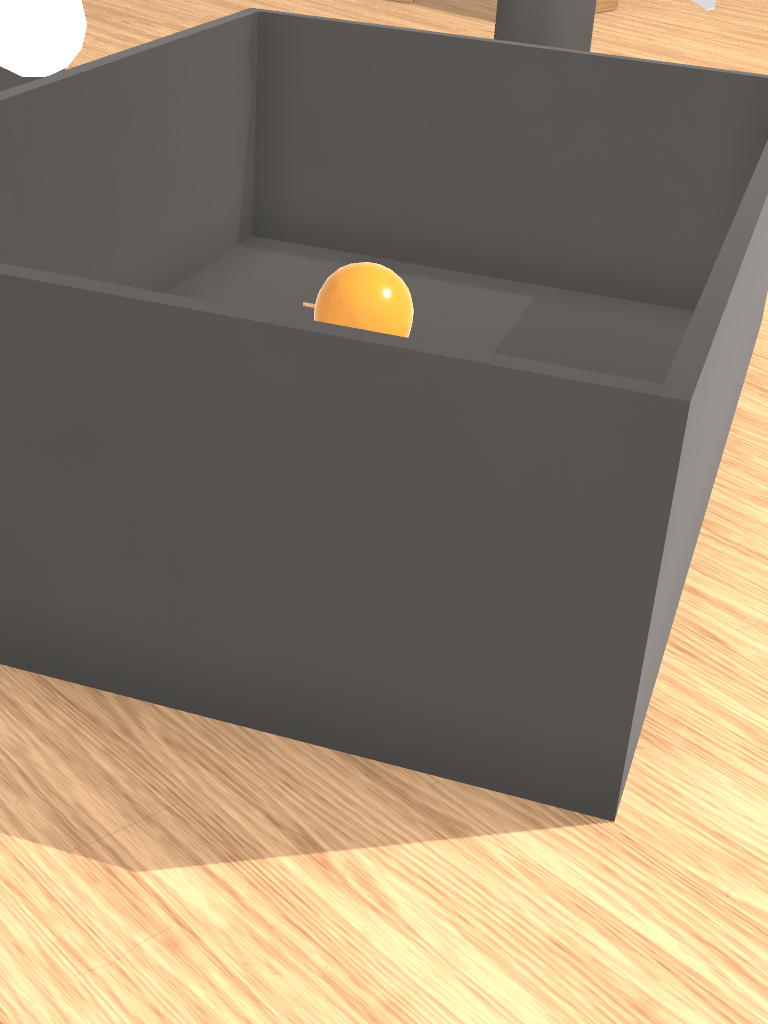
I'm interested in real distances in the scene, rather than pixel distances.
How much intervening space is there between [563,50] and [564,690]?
620 millimetres

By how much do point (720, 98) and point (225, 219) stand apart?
36.0cm

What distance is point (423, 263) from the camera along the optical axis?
3.663ft

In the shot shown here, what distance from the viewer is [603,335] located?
3.313 feet

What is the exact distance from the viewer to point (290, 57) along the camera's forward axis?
3.547 feet

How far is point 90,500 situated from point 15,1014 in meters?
0.19

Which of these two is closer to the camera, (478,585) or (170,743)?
(478,585)

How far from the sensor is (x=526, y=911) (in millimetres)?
508

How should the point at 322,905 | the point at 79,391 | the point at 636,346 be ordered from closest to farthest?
the point at 322,905, the point at 79,391, the point at 636,346

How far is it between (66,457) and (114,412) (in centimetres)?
3.0

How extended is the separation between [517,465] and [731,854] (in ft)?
0.55

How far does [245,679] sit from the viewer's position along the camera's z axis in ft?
1.90

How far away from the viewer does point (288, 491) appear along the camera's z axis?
53.7cm

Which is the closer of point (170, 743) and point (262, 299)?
point (170, 743)

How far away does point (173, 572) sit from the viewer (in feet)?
1.86

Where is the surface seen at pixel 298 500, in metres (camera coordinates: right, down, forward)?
(-0.031, -0.004, 0.537)

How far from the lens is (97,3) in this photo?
2048mm

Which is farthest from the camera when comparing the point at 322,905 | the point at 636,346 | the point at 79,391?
the point at 636,346

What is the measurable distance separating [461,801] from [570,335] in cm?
51.1

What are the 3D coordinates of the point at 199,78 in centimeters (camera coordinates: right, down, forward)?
(-12.4, -29.1, 100.1)

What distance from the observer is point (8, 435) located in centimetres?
56.5

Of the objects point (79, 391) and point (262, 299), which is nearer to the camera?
point (79, 391)

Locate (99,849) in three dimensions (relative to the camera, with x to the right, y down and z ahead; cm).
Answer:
(-9.9, 11.8, 52.0)
